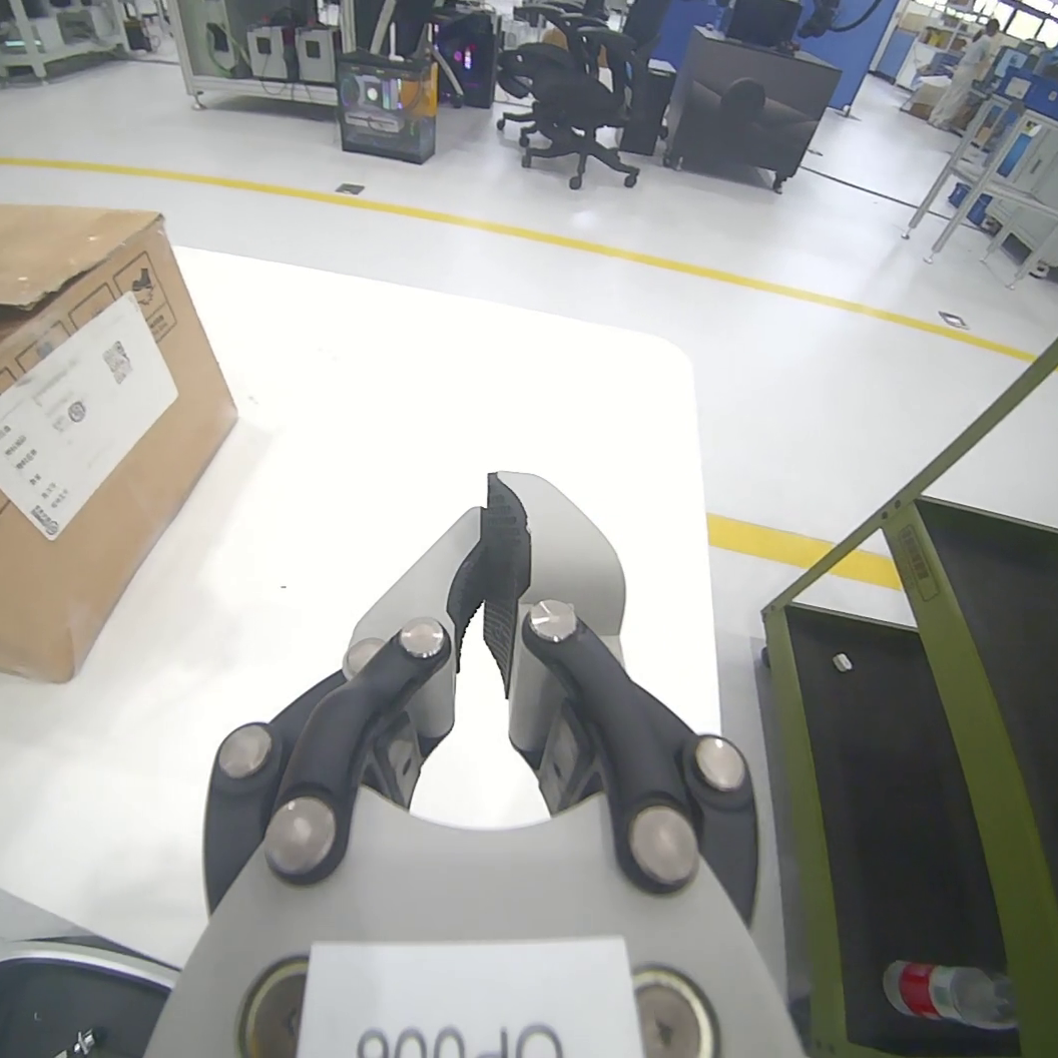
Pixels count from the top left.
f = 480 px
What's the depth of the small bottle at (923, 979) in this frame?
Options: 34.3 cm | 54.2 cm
54.2 cm
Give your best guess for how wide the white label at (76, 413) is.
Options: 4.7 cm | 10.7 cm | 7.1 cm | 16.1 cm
7.1 cm
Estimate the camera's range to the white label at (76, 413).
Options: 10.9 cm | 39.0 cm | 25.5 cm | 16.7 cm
25.5 cm
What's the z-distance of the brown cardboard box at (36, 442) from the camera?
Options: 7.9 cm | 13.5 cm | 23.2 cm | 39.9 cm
23.2 cm
